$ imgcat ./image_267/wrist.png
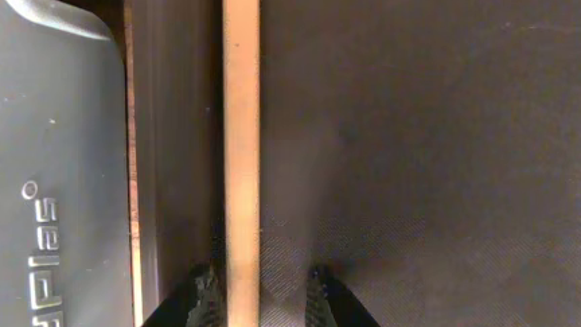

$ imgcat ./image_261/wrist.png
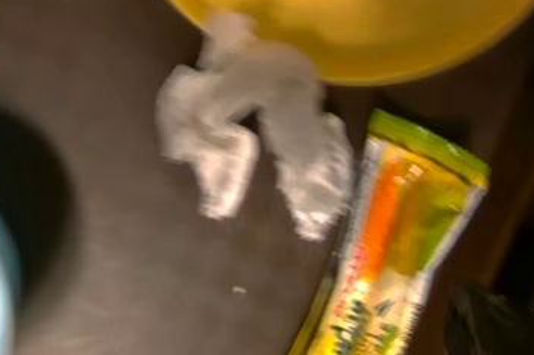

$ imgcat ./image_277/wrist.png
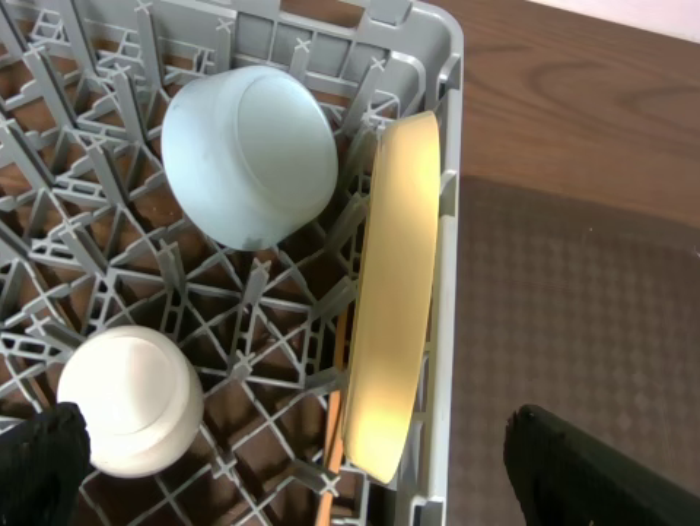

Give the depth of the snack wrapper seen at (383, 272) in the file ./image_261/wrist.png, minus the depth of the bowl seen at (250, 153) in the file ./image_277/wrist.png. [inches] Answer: -2.6 in
